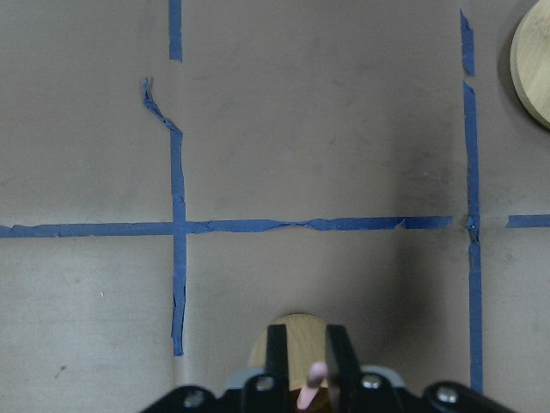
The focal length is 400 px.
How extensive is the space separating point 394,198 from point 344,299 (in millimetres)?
91

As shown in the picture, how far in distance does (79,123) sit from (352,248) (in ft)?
0.78

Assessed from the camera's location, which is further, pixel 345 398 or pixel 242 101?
pixel 242 101

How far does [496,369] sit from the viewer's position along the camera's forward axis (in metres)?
0.32

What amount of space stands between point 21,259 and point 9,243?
1.5 centimetres

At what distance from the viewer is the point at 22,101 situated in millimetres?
315

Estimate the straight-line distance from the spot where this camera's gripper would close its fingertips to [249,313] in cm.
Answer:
16.2

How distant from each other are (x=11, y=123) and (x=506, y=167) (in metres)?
0.40

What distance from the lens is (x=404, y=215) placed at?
0.32m

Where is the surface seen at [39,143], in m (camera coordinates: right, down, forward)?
(-0.192, -0.048, 0.315)

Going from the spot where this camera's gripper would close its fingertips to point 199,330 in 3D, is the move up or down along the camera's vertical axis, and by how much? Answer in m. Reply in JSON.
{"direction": "down", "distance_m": 0.040}

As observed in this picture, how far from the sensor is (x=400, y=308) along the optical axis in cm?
31.7

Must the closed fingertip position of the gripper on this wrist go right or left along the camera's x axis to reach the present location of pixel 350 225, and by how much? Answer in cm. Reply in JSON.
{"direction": "right", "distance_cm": 4.5}

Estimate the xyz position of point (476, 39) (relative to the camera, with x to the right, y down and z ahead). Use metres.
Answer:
(0.159, -0.133, 0.321)

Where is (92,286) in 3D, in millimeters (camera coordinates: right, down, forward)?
(-148, 65, 314)

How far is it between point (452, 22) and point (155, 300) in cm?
32.6

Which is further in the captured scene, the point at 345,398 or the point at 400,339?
the point at 400,339

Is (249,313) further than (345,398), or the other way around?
(249,313)

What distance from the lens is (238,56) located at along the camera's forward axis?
1.043 feet

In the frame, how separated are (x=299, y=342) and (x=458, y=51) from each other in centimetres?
25.8

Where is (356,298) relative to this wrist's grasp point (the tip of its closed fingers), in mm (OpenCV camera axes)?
(50, 15, 157)

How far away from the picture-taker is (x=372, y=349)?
0.32 metres

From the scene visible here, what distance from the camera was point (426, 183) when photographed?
1.045 feet

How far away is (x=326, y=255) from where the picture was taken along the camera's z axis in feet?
1.04

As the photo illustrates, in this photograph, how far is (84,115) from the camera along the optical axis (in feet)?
1.03
